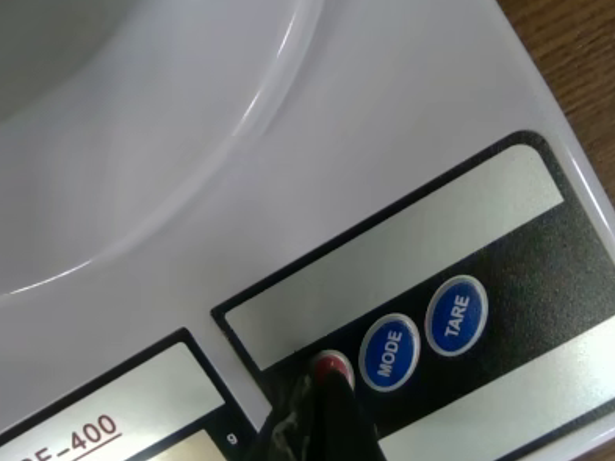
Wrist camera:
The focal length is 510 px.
fingertip-to-scale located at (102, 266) distance - 4.8 cm
